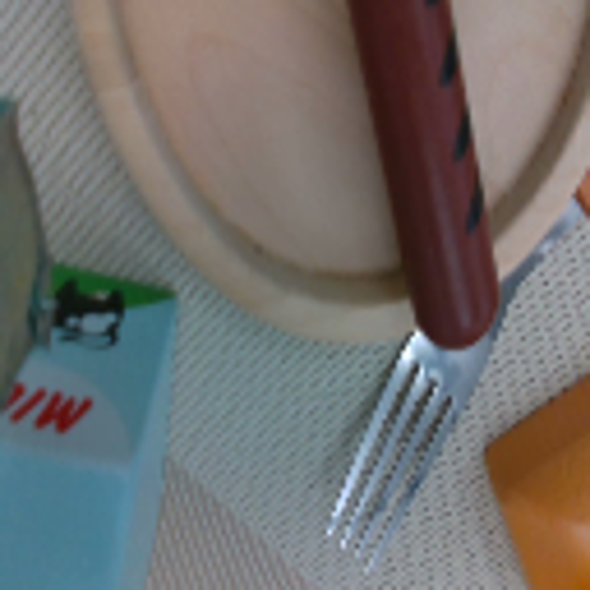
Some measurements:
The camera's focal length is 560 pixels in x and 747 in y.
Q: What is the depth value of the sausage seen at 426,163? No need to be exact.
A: 11 centimeters.
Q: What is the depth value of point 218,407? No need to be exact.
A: 16 centimeters.
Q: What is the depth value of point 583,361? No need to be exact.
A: 16 centimeters.
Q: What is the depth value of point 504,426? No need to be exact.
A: 17 centimeters.
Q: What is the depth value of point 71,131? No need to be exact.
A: 14 centimeters.
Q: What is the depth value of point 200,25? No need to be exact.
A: 13 centimeters.
